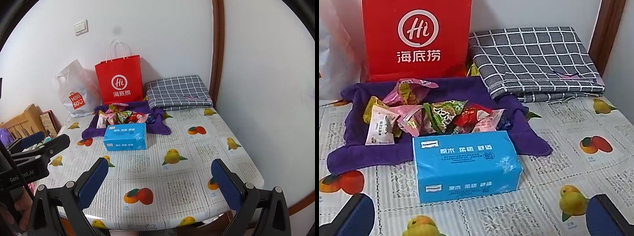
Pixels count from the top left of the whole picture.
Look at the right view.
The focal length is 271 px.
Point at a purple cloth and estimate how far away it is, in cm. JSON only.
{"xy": [361, 154], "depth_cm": 41.1}
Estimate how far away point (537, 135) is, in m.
0.529
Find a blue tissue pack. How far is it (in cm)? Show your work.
Location: (466, 164)
Edge pixels: (416, 171), (520, 160)
Size in pixels = √((520 - 416)² + (171 - 160)²) = 105 px
Physical size ≈ 15.2 cm
Distance from the camera = focal length × physical size / size in pixels = 271 × 15.2 / 105 = 39.2 cm
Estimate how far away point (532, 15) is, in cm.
71.8
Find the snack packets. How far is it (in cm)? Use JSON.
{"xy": [432, 115], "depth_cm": 45.3}
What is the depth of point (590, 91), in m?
0.672
